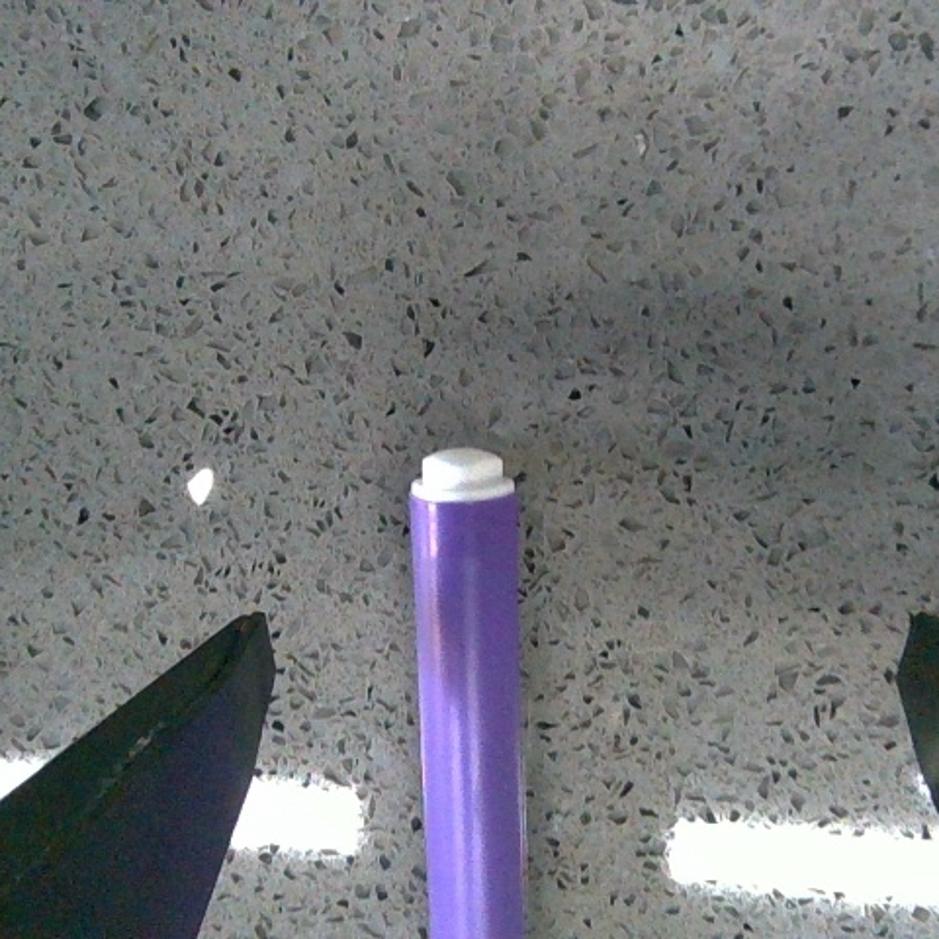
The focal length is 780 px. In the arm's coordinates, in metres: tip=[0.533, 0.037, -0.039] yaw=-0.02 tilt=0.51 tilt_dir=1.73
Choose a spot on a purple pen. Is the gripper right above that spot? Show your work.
Purple pen: at (462, 503)
Spot straight below the gripper: (572, 611)
Error right in the image ≈ -0.015 m
Error up in the image ≈ 0.018 m
Image right, in the arm's axes = (cos(yaw), sin(yaw)) = (cos(-0.02), sin(-0.02)) = (1.000, -0.020)
Image up, in the arm's axes = (-sin(yaw), cos(yaw)) = (0.020, 1.000)
Move = error right × image right + error up × image up = -0.015 × (1.000, -0.020) + 0.018 × (0.020, 1.000) = (-0.015, 0.018) m
Target = tip + move = (0.533, 0.037) + (-0.015, 0.018) = (0.518, 0.055) m
Length of the move = √((-0.015)² + 0.018²) = 0.023 m
Lined up (within 0.02 m)? 0.023 ≥ 0.02, so no
